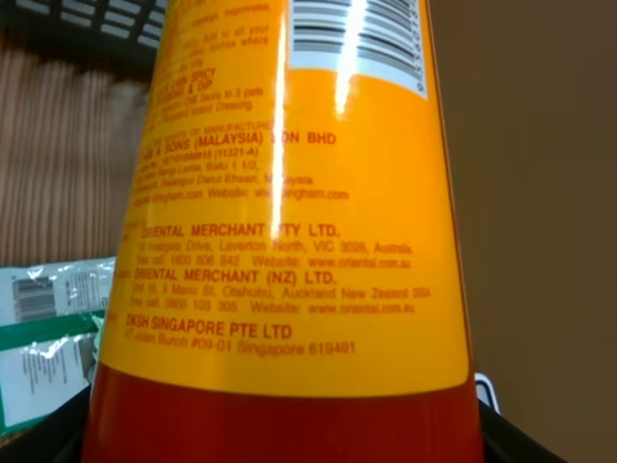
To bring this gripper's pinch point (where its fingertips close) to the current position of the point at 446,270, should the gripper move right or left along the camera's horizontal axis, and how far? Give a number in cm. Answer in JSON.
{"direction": "right", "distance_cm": 2.9}

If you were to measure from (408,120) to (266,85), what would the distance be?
0.024 meters

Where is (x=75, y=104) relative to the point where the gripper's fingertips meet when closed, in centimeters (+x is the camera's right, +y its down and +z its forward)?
(-23.7, -16.7, 32.3)

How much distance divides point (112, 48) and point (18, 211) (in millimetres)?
198

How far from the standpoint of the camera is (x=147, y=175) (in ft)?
0.228

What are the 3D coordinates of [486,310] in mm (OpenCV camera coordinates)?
(261, 116, 631)

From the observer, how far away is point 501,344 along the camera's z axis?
0.612 meters

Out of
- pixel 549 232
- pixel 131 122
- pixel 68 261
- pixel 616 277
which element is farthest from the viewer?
pixel 549 232

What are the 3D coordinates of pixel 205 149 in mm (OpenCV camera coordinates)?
(-16, -12, 63)

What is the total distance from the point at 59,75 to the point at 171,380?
47.1cm

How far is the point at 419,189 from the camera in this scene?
0.067 meters

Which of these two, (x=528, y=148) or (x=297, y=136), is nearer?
(x=297, y=136)

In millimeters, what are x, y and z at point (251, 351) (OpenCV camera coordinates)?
(-7, 15, 53)

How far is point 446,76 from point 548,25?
0.514 ft

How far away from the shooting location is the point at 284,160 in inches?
2.36

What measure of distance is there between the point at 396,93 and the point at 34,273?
0.383 m

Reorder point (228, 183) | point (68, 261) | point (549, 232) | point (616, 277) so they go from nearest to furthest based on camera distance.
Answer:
1. point (228, 183)
2. point (68, 261)
3. point (616, 277)
4. point (549, 232)

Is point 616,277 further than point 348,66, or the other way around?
point 616,277

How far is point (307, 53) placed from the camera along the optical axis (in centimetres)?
6.6

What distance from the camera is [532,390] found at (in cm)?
57.7

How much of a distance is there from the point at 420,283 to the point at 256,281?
0.024 metres

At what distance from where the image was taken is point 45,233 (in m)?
0.375

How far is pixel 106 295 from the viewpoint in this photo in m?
0.382

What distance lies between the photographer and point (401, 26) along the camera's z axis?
7.6cm

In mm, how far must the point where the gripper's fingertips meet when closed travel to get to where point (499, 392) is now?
619

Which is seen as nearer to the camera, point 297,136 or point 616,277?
point 297,136

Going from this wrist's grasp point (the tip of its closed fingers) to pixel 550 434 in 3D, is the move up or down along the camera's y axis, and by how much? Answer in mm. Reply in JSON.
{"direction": "down", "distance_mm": 227}
